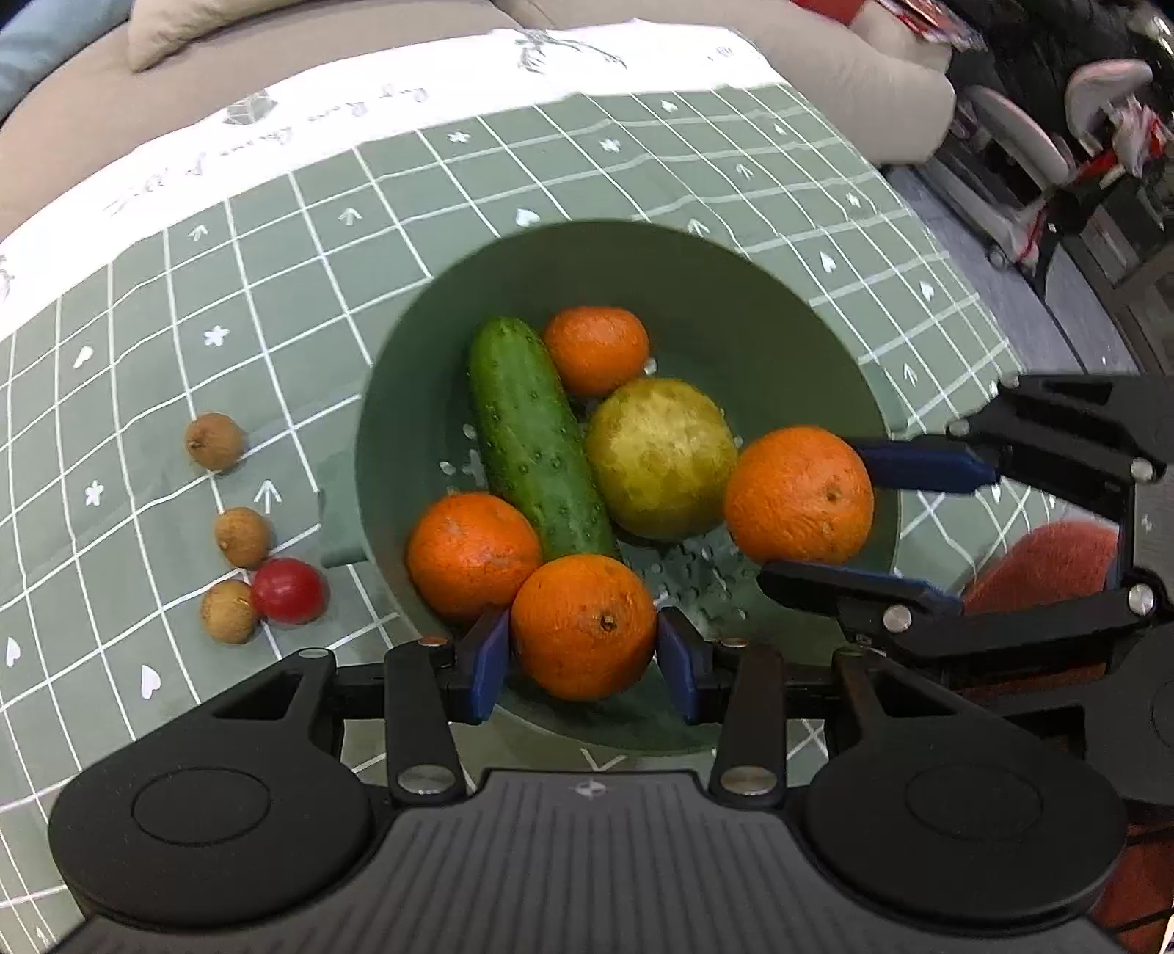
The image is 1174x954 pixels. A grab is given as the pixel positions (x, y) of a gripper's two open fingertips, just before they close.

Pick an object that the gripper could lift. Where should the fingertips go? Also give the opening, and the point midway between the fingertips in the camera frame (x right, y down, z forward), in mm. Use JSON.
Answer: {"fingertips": [[189, 486], [254, 411]], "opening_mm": 48, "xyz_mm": [-172, -20, 214]}

